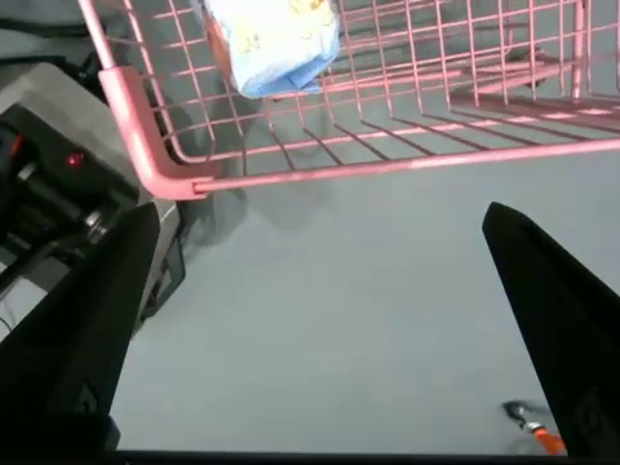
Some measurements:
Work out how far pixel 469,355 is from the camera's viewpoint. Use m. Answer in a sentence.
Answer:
Measured from the camera, pixel 469,355 is 1.182 m away.
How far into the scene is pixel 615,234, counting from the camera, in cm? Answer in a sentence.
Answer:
The z-distance from the camera to pixel 615,234 is 107.3 cm.
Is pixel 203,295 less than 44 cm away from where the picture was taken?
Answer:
no
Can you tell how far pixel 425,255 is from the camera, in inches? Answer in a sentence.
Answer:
In camera coordinates, pixel 425,255 has a depth of 40.9 in.
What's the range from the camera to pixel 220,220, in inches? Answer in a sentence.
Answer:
The depth of pixel 220,220 is 39.0 in.
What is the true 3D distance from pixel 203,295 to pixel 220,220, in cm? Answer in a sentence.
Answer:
The Euclidean distance from pixel 203,295 to pixel 220,220 measures 22.5 cm.
